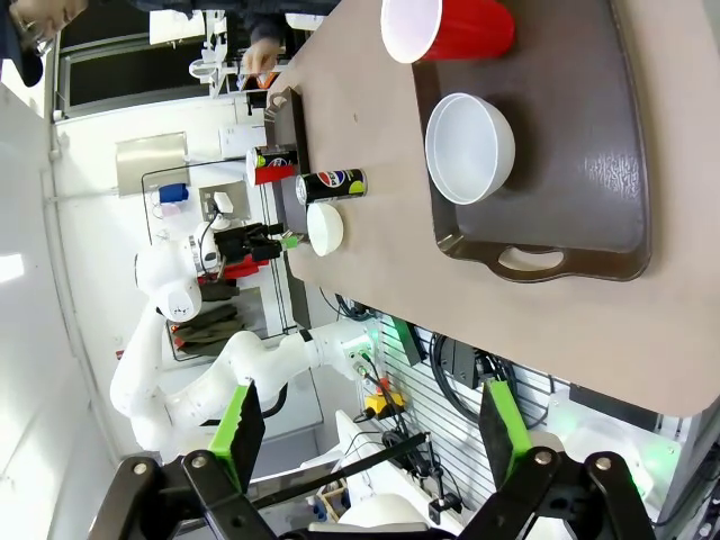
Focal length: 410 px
Measured from the camera, the point at 335,299 is 4 ft away.
In this photo, of the point at 597,320 and the point at 339,359, the more distant one is the point at 339,359.
The point at 268,278 lies at roughly 16 ft from the camera.
